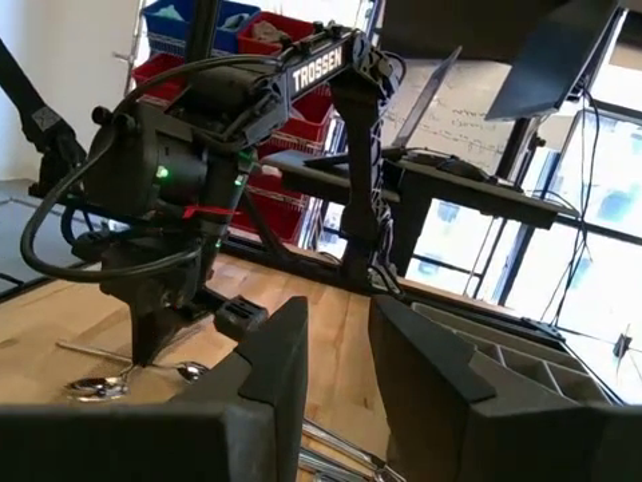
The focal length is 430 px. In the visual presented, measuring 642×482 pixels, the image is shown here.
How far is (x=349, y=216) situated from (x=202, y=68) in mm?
419

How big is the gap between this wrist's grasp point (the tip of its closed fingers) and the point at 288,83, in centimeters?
32.1

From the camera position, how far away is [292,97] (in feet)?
1.293

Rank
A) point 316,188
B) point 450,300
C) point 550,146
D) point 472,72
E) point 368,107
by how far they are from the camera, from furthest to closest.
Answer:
point 550,146, point 472,72, point 316,188, point 450,300, point 368,107

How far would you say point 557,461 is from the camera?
43mm

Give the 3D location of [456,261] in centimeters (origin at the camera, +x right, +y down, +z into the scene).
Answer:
(109.1, 16.7, 355.9)

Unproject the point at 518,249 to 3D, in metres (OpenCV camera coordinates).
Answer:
(1.520, 0.067, 3.420)

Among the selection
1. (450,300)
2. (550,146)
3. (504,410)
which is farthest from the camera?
(550,146)

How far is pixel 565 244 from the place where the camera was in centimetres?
348.5

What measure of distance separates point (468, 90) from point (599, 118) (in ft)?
4.002

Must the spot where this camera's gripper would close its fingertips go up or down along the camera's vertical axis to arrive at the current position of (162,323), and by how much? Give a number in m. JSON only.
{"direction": "down", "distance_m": 0.053}

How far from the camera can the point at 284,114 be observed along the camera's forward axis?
369 millimetres

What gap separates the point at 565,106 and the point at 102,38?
96.42 inches

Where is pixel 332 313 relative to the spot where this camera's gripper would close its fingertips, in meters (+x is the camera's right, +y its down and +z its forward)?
(0.011, 0.089, 0.538)

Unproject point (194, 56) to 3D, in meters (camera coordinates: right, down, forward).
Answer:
(-0.205, -0.298, 0.696)

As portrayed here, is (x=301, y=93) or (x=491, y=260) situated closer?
(x=301, y=93)

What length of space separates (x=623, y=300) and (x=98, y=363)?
165.01 inches

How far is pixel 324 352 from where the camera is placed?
52.6 centimetres

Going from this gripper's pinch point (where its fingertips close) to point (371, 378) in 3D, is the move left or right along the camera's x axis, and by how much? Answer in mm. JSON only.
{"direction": "right", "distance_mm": 51}

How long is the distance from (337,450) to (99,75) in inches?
107.85

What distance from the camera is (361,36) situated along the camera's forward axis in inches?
19.10

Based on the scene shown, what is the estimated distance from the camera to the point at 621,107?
3454 millimetres

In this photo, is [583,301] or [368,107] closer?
[368,107]

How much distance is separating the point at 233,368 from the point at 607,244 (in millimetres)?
4215

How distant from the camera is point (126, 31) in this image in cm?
242.9

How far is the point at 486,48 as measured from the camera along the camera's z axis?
2974 millimetres
